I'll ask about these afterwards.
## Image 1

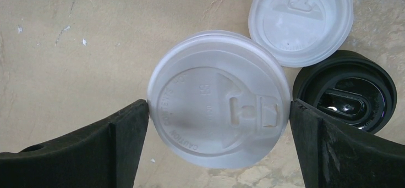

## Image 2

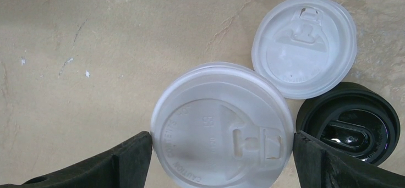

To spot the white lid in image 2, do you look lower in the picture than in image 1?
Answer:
Yes.
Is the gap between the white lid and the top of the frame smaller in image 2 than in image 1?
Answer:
No.
